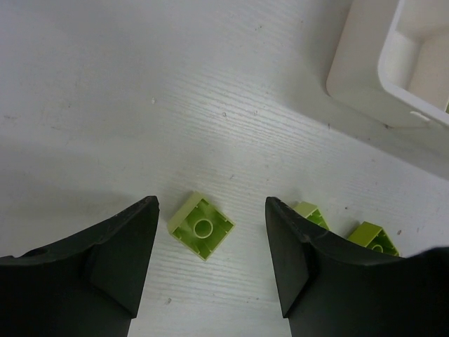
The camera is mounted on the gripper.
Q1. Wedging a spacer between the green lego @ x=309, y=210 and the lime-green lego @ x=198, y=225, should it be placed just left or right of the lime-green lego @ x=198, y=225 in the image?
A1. Right.

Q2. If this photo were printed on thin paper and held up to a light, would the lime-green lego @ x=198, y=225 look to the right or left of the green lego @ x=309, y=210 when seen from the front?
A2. Left.

